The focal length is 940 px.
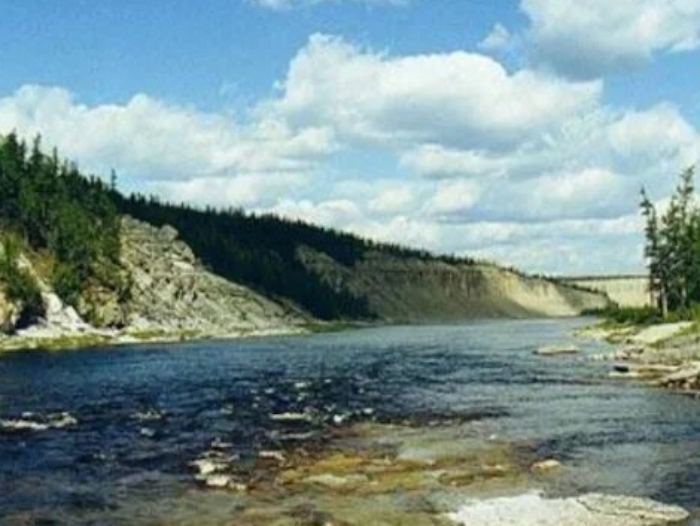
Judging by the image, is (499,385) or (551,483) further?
(499,385)

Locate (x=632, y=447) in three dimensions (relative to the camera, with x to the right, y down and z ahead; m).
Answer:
(10.22, 6.70, 33.74)

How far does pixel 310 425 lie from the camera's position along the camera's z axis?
42.4m

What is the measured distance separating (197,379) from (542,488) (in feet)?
155

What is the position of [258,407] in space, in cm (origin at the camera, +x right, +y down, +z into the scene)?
(-493, 779, 5041)

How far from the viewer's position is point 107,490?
28.1 meters

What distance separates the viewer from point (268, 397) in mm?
55999

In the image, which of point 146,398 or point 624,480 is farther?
point 146,398

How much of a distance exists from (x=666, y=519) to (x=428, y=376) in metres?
47.2

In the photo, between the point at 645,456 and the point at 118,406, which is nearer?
the point at 645,456

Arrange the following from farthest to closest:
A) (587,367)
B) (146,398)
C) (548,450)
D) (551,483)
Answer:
(587,367) → (146,398) → (548,450) → (551,483)

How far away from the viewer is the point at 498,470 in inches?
1173

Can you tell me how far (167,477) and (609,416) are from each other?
21550 millimetres

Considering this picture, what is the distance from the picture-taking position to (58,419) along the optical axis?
46.9m

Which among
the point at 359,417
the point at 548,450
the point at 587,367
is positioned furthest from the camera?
the point at 587,367

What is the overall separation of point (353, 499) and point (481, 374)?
44.4m

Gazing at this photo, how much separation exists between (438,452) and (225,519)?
11821mm

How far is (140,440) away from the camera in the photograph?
39083 mm

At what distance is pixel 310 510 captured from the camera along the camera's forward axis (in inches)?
962

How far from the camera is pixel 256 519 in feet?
77.0

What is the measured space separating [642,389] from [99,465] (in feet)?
108

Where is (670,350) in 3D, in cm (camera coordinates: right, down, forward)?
(2540, 699, 7404)

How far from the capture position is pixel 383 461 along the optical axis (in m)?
32.0
